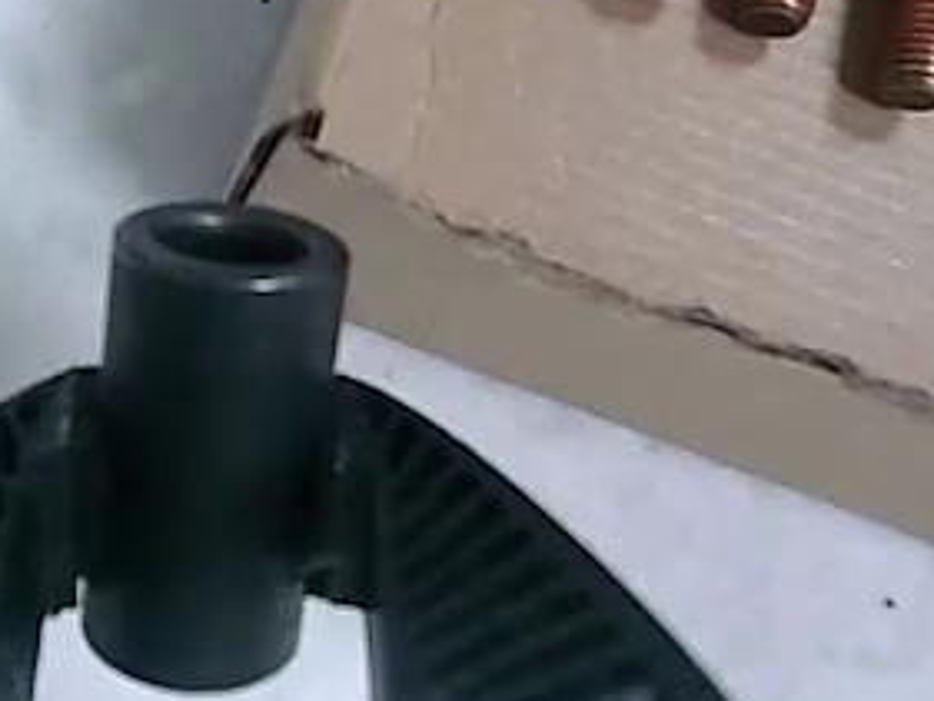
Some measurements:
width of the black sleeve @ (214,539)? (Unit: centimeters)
2.2cm
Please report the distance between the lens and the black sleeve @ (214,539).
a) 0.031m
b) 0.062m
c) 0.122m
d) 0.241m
c
